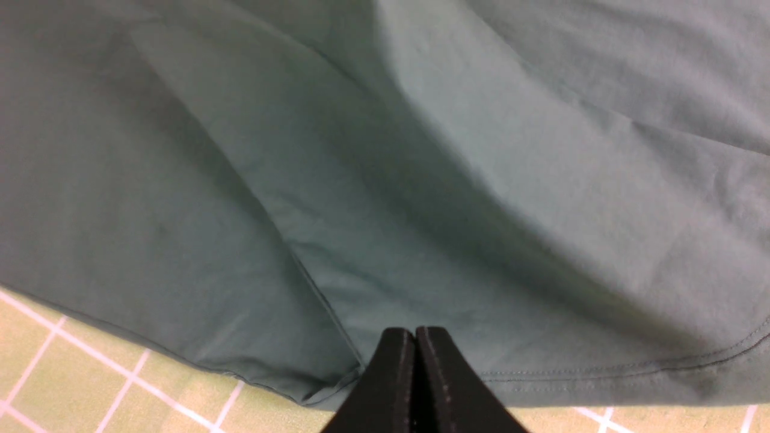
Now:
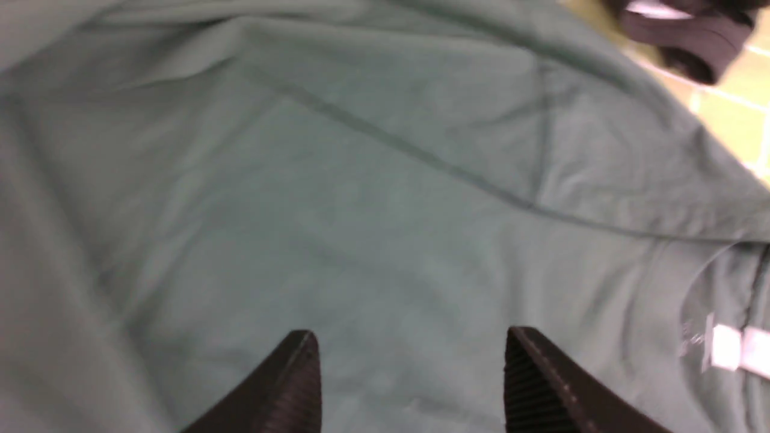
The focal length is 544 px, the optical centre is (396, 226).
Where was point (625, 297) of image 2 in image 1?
out of view
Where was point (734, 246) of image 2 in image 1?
out of view
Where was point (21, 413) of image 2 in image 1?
[280, 139]
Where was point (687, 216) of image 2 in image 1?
out of view
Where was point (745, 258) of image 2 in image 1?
out of view
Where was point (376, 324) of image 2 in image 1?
[617, 89]
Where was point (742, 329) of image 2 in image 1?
out of view
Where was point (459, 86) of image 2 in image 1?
out of view
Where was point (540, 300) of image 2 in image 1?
out of view
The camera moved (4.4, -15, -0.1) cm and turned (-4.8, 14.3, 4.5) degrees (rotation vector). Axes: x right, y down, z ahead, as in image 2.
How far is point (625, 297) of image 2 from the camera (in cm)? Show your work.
In image 1: out of view, so can't triangulate
Depth ≈ 30.3 cm
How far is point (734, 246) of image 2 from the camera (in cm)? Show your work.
In image 1: out of view, so can't triangulate
Depth ≈ 31.7 cm
